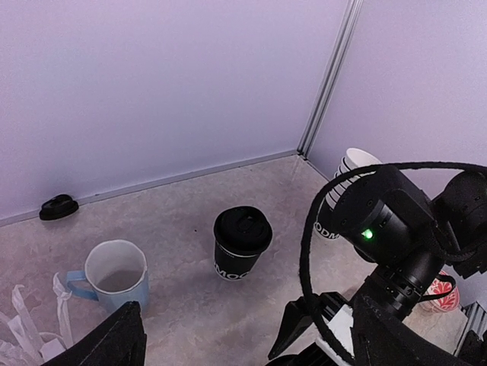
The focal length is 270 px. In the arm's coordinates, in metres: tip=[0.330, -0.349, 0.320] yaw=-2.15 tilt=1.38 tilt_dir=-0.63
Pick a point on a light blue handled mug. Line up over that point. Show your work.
Light blue handled mug: at (114, 271)
Going straight down, the gripper lands: below the image
Gap right in the image ≈ -0.138 m
Gap up in the image ≈ 0.158 m
Image right, in the arm's axes = (cos(yaw), sin(yaw)) = (cos(-2.15), sin(-2.15)) = (-0.547, -0.837)
Image up, in the arm's axes = (-sin(yaw), cos(yaw)) = (0.837, -0.547)
Move = gap right × image right + gap up × image up = -0.138 × (-0.547, -0.837) + 0.158 × (0.837, -0.547) = (0.208, 0.029) m
Goal = tip + move = (0.330, -0.349) + (0.208, 0.029) = (0.538, -0.320) m
Distance to move = √(0.208² + 0.029²) = 0.210 m
Lined up to begin with (within 0.02 m)? 0.210 ≥ 0.02, so no
